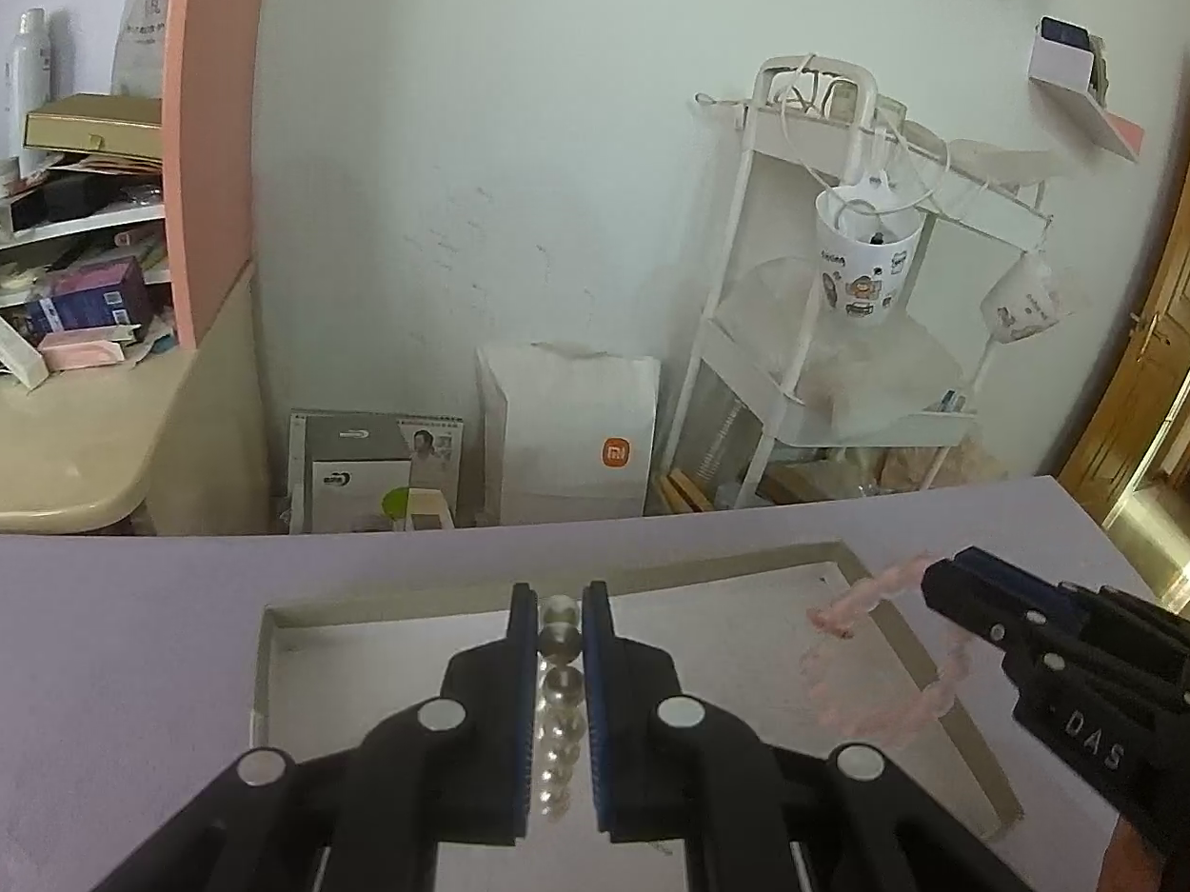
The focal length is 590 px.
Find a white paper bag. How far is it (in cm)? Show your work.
Pixel: (572, 447)
Edges: (483, 434), (653, 434)
Size in pixels = 653 − 483 = 170 px
True size ≈ 23.5 cm
Depth = focal length × true size / size in pixels = 590 × 23.5 / 170 = 81.6 cm
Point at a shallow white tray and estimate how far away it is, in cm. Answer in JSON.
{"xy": [391, 600], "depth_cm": 23.6}
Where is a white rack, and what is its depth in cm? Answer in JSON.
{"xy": [803, 423], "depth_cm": 58.7}
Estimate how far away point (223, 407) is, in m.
0.509
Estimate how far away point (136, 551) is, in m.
0.242
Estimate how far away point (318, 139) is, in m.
0.551
